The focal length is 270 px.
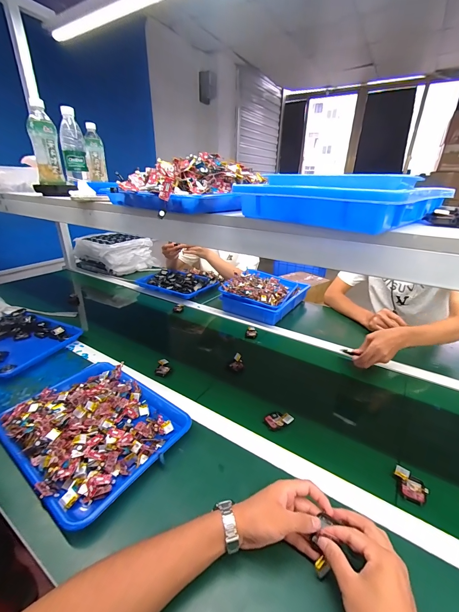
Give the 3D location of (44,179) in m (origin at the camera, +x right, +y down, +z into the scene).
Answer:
(-0.471, -0.323, 0.697)

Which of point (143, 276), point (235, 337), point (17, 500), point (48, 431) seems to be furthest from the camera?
point (143, 276)

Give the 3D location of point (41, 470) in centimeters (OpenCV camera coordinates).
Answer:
(-31.5, 27.6, 45.9)

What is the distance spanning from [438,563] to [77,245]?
161.9cm

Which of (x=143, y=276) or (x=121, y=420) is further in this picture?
(x=143, y=276)

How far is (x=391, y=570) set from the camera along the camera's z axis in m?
0.292

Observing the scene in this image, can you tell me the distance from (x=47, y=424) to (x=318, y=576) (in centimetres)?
49.1

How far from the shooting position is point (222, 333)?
3.503ft

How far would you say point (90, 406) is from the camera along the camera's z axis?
547 mm

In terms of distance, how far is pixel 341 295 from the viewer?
1.068 meters

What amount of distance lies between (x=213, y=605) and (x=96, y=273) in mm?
1376

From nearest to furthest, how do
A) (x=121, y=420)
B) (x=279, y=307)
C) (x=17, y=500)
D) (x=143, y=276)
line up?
(x=121, y=420) < (x=17, y=500) < (x=279, y=307) < (x=143, y=276)

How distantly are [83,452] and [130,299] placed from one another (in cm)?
99.9

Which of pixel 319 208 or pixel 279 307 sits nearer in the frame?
pixel 319 208

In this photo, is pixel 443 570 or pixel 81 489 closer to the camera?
pixel 443 570

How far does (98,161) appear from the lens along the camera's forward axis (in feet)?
3.034

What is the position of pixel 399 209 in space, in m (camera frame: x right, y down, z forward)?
(0.179, -0.102, 0.288)

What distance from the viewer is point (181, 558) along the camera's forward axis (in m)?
0.327

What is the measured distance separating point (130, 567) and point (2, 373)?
1.904 ft

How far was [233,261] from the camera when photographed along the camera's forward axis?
132.5cm

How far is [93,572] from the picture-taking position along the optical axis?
307 millimetres

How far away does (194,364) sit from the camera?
4.585 feet

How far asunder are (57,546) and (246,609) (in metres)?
0.654
